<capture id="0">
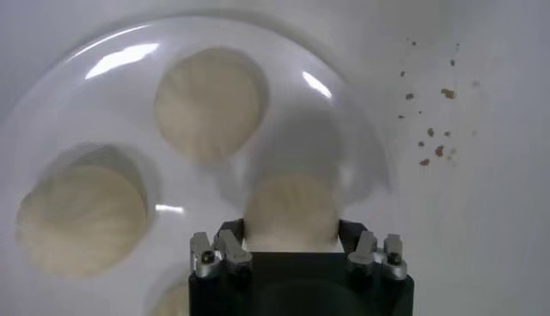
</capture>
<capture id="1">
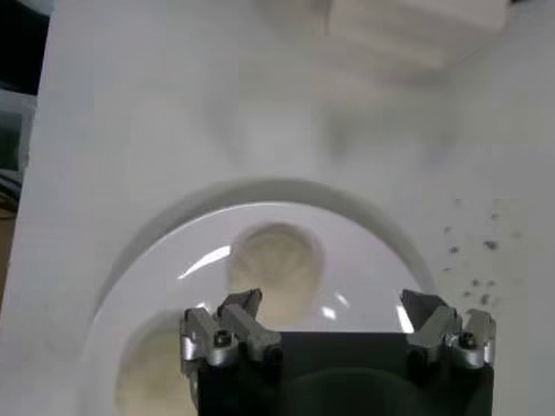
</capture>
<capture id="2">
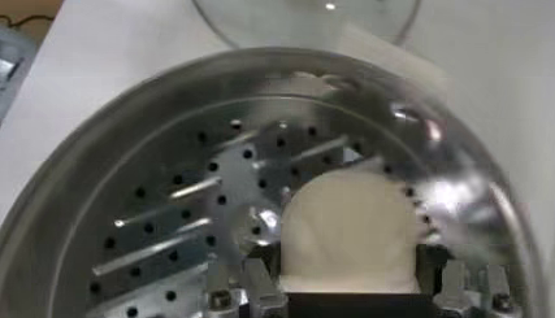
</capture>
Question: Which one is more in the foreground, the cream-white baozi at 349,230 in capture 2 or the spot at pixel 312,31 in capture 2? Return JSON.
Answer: {"estimate": "cream-white baozi at 349,230 in capture 2"}

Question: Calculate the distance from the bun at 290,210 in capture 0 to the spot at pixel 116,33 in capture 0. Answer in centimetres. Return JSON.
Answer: {"estimate_cm": 19.7}

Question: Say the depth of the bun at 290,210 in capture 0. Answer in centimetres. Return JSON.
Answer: {"estimate_cm": 21.0}

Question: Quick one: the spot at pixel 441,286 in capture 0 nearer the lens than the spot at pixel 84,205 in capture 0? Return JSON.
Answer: {"estimate": false}

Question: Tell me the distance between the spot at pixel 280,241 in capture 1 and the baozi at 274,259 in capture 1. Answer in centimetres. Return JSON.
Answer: {"estimate_cm": 1.7}

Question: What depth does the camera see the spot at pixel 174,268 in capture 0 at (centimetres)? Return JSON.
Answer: {"estimate_cm": 24.5}

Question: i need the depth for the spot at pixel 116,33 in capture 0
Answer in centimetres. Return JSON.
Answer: {"estimate_cm": 22.4}

